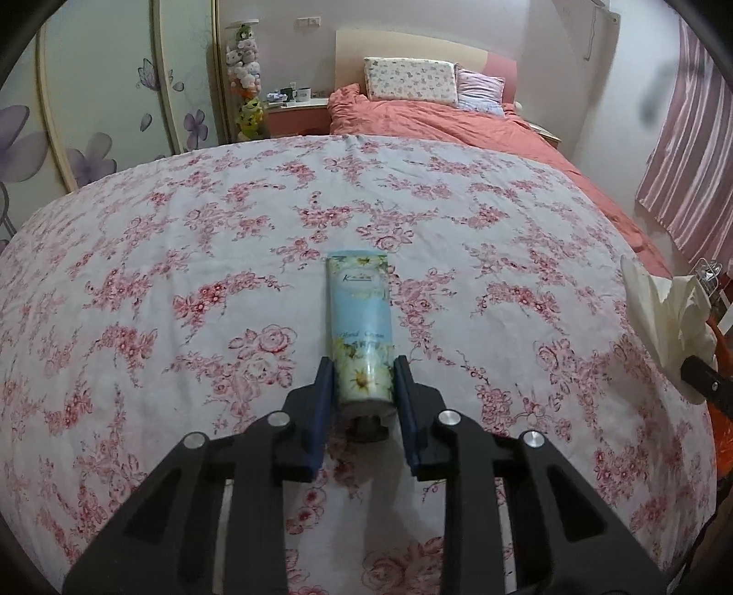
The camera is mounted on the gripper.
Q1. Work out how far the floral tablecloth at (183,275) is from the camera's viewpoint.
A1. The floral tablecloth at (183,275) appears at a camera distance of 0.161 metres.

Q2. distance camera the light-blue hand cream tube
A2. The range from the camera to the light-blue hand cream tube is 0.127 metres.

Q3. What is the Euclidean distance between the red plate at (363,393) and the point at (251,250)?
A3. I can't find the red plate in this picture.

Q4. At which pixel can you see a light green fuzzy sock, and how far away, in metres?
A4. I don't see the light green fuzzy sock anywhere in the frame.

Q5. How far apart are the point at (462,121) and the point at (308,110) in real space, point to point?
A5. distance from the point at (462,121) to the point at (308,110) is roughly 0.970 metres

